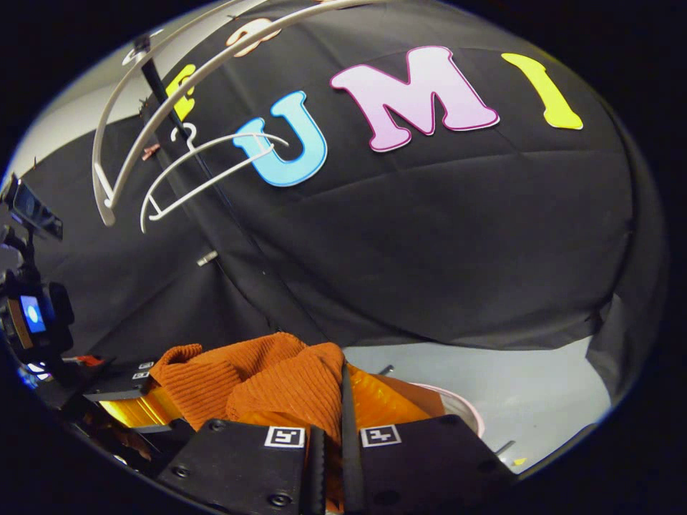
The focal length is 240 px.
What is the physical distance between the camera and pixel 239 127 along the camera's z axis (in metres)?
0.581

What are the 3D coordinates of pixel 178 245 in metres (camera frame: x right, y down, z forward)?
(-0.738, -0.066, 0.833)

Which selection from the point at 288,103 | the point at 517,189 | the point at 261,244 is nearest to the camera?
the point at 517,189

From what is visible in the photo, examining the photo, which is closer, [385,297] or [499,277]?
[499,277]

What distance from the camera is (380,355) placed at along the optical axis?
2.832 ft

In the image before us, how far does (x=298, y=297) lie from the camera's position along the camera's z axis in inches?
37.70

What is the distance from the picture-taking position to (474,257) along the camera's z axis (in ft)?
1.871

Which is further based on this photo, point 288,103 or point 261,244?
point 261,244

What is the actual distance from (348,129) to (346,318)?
786 millimetres

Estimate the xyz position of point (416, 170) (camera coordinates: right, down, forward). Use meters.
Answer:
(0.184, -0.243, 0.509)

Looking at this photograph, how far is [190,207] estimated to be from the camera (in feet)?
2.747

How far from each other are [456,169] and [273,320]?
3.679 feet

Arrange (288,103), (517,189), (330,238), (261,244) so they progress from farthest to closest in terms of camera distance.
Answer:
(261,244)
(330,238)
(288,103)
(517,189)

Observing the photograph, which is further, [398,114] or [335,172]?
[335,172]

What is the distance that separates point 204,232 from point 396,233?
836 mm

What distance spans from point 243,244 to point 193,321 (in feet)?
1.591

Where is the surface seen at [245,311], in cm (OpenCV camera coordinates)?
(-49.2, 31.0, 105.4)

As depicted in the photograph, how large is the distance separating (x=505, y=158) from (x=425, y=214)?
0.935 ft

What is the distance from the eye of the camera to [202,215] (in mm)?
869

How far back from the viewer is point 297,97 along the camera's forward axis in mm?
482

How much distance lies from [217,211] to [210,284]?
39.1 centimetres

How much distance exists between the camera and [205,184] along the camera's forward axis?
1.270 feet

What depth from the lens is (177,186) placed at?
2.560 feet
